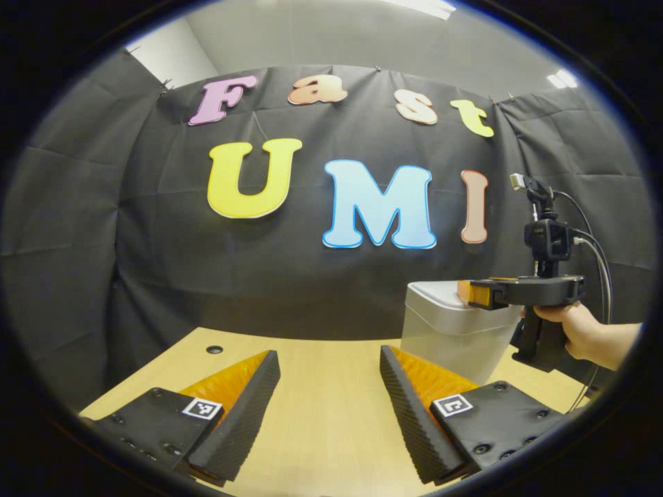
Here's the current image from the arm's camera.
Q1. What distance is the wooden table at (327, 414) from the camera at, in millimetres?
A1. 347 millimetres

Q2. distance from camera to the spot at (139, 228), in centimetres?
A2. 63.1 centimetres

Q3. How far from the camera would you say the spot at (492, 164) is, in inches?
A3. 27.9 inches

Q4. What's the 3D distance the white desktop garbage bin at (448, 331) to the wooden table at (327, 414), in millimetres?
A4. 325 millimetres

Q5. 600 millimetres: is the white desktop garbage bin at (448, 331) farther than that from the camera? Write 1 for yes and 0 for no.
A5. 0

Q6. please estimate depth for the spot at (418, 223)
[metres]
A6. 0.706 metres

